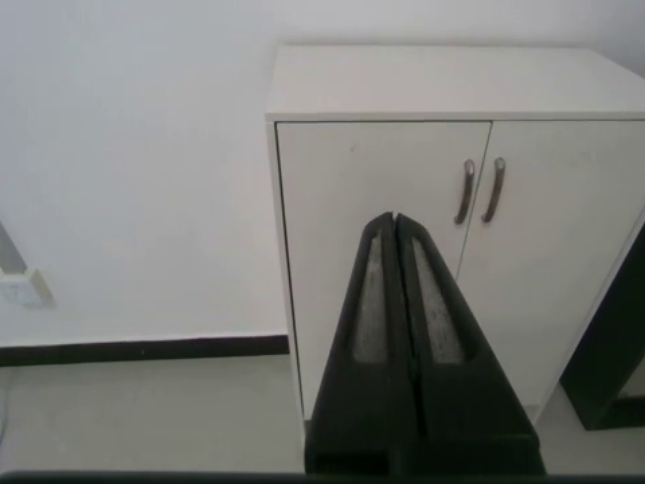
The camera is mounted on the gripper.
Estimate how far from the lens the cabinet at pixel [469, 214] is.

59.4 cm

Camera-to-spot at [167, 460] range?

103.0 cm

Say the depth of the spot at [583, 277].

68.0 cm

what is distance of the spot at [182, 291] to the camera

107.6 cm

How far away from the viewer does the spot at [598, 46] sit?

73.7 cm

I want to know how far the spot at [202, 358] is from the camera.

120.8 cm

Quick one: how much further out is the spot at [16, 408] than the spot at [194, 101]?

34.6 cm

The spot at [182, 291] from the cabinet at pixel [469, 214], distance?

73.4 cm

